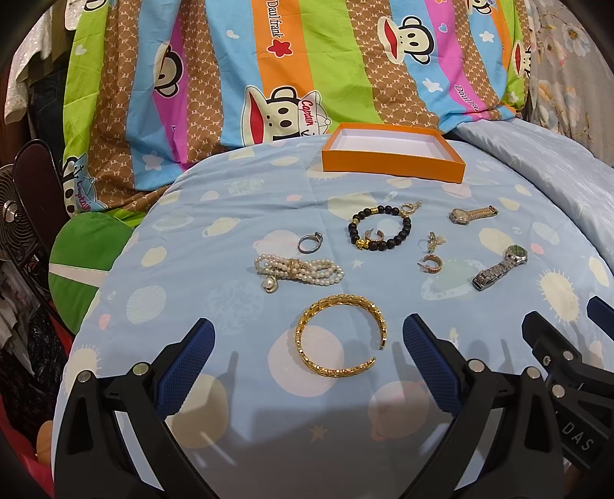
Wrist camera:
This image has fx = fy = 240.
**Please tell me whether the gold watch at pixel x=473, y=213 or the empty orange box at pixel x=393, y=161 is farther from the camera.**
The empty orange box.

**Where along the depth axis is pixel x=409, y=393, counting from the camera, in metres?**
0.109 m.

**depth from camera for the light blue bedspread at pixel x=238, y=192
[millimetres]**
310 mm.

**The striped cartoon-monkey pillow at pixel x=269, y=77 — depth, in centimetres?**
46.9 cm.

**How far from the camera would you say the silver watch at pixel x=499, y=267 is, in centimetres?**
15.6 cm.

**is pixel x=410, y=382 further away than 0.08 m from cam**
Yep.

